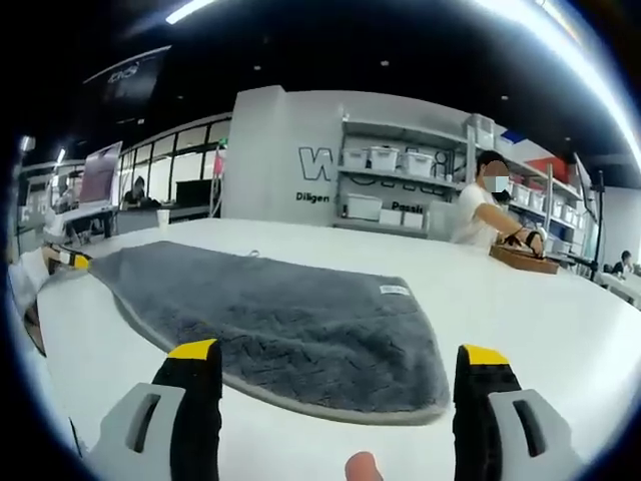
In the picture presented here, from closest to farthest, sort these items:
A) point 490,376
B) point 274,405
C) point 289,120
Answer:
point 490,376, point 274,405, point 289,120

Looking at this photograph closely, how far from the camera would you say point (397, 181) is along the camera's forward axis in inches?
103.24

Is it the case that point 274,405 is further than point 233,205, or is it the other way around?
point 233,205

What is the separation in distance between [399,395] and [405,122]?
3.118 meters

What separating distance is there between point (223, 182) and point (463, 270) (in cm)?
309.6

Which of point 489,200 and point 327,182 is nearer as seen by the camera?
point 489,200

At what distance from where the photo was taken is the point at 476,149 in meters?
1.874

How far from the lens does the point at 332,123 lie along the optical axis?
257.0 centimetres

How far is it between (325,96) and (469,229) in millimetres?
2678

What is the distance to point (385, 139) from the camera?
2.474m

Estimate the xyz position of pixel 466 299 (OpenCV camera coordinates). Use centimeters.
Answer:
(26.2, 9.6, 34.6)

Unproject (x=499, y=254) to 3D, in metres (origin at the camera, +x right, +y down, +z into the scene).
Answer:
(0.784, 0.019, 0.768)

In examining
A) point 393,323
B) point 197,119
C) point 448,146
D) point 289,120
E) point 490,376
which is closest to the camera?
point 490,376

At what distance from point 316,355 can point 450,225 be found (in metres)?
1.517

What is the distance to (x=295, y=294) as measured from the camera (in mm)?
313

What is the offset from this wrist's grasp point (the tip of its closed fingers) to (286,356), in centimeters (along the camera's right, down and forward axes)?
(-5.3, 4.5, 5.1)

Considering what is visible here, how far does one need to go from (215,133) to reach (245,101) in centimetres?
131.0

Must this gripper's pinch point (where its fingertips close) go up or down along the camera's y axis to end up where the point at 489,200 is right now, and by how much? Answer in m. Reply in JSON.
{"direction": "up", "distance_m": 0.364}

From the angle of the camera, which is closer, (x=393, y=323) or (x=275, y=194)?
(x=393, y=323)

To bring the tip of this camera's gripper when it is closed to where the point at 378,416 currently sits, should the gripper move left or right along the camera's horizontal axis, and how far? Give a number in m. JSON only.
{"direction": "right", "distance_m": 0.024}

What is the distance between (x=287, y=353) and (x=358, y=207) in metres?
2.302

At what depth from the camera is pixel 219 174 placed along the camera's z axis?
101.32 inches

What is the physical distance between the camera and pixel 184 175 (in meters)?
3.575

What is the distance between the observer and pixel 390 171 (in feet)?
6.595

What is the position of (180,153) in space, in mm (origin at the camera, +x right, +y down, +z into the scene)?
(-3350, -2135, 3474)

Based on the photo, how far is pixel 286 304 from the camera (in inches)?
10.97

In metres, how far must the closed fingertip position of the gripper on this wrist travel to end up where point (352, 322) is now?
0.118
